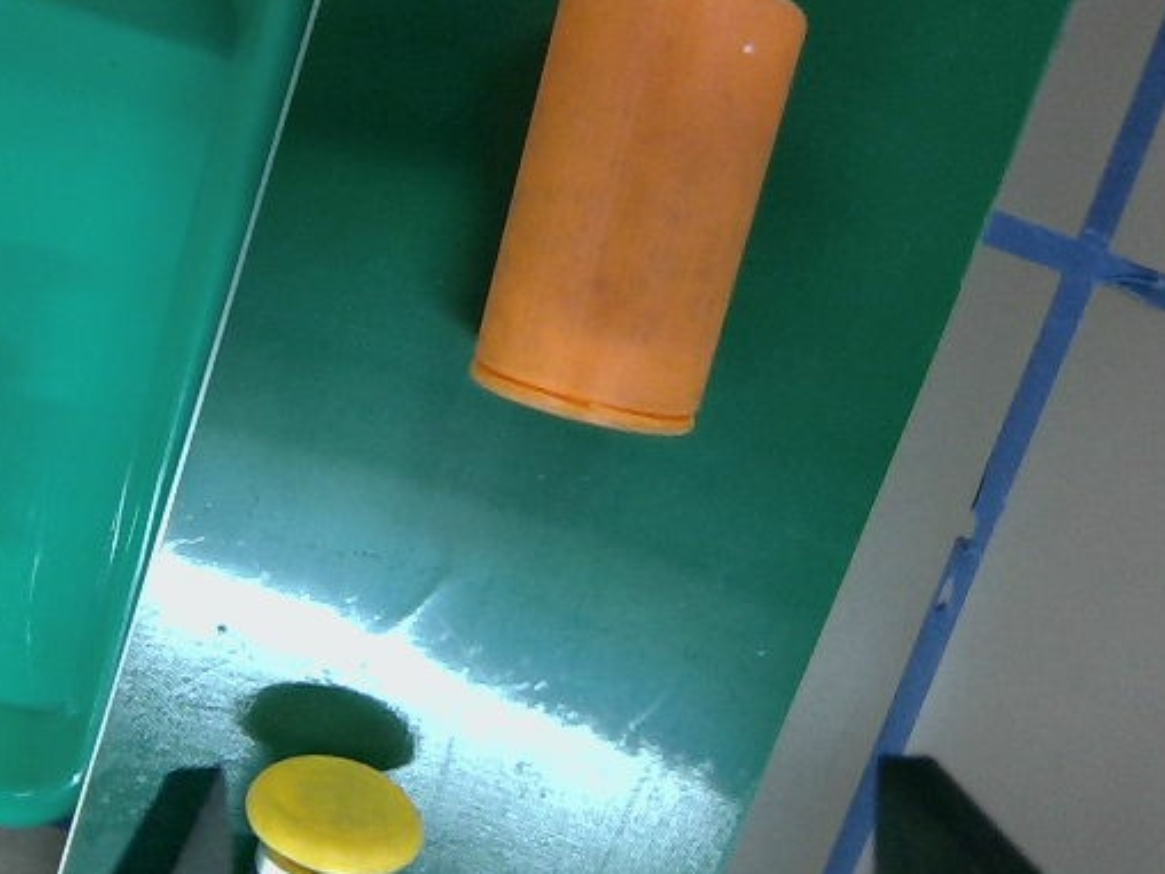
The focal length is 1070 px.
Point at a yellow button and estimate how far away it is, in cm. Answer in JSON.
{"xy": [335, 815], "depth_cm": 22.8}
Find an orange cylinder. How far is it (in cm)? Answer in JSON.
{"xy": [673, 58], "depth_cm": 17.8}
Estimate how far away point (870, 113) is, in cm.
22.2
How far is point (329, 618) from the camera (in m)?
0.23
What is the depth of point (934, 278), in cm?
22.9
